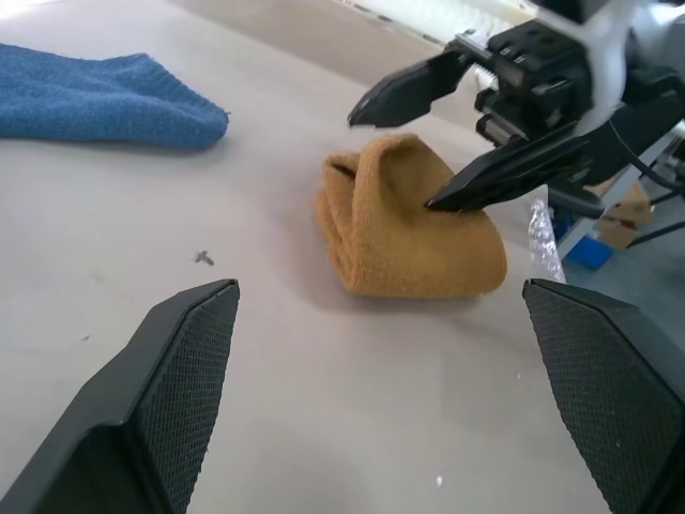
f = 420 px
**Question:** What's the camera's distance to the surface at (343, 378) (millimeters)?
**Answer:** 150 millimeters

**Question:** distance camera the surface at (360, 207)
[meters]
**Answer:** 0.179 meters

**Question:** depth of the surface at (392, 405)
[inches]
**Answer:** 5.9 inches

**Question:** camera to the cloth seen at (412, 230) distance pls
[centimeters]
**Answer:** 19.6 centimeters

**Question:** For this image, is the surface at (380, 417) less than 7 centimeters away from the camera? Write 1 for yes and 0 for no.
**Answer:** 0

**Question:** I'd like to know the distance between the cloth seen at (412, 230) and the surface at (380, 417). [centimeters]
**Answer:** 8.7 centimeters

